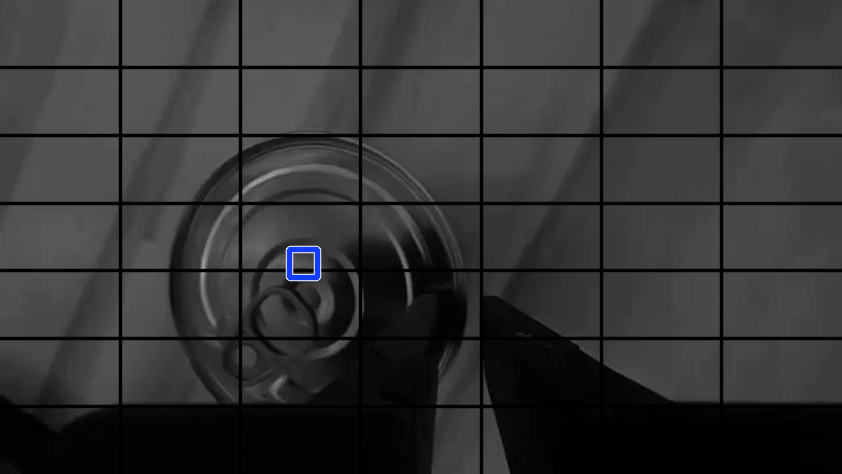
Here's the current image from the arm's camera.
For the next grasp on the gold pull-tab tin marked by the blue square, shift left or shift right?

left

